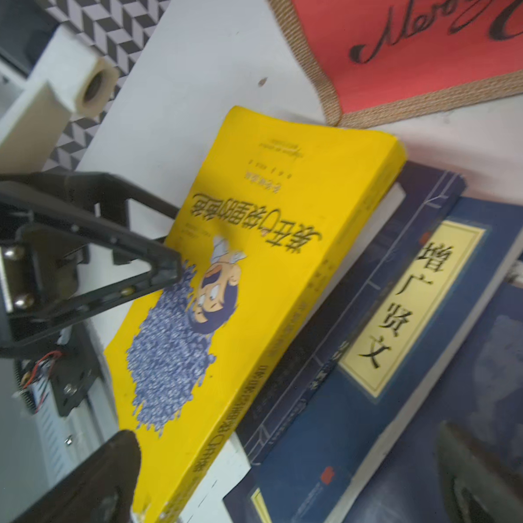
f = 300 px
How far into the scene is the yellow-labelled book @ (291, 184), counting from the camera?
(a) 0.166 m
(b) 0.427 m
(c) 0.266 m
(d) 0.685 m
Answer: a
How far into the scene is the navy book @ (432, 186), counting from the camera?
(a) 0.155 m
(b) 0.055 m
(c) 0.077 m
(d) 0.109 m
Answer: a
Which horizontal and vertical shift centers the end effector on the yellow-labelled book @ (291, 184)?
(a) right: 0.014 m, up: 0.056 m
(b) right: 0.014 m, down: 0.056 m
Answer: a
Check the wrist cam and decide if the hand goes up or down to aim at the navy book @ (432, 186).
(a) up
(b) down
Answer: a
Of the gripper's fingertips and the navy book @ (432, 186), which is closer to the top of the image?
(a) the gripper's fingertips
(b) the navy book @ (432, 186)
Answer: b
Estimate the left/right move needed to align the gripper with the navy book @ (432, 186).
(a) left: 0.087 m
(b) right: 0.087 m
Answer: b
